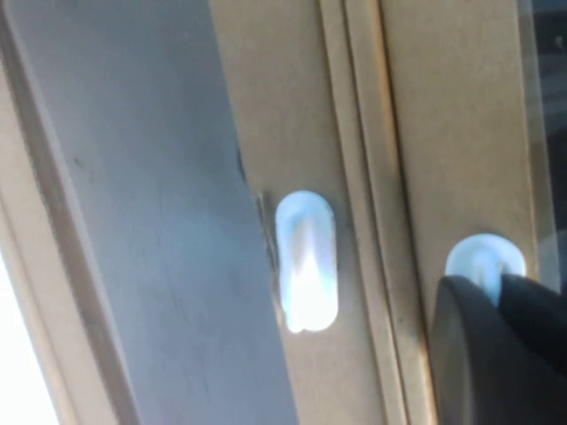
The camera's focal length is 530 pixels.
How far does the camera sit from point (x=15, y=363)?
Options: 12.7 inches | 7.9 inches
7.9 inches

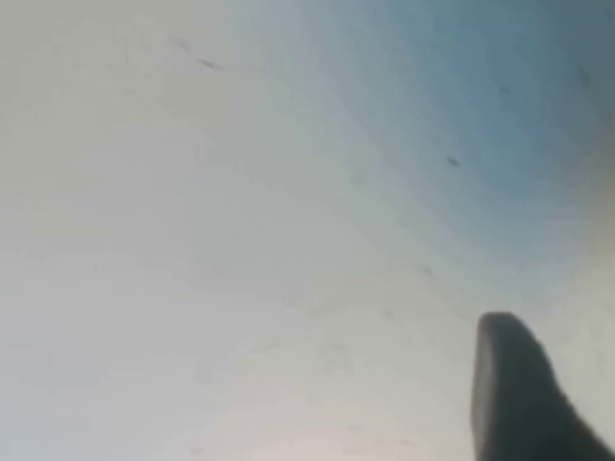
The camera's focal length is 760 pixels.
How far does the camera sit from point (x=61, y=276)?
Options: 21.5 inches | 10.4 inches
10.4 inches

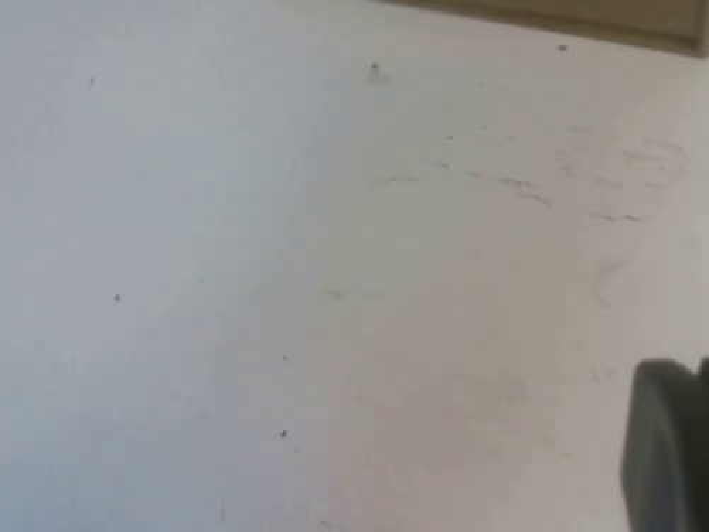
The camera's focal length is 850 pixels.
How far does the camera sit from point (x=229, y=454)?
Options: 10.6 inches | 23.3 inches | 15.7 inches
15.7 inches

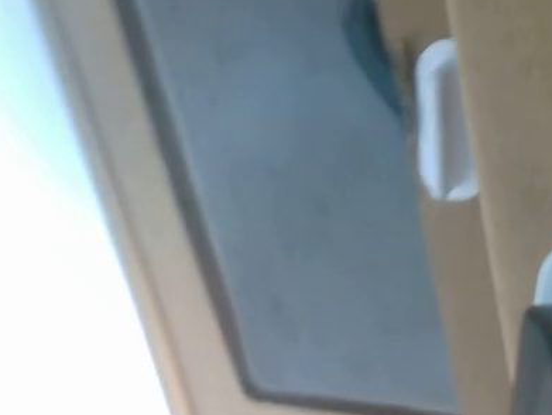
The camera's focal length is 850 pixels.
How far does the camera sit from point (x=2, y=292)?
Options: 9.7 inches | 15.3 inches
9.7 inches

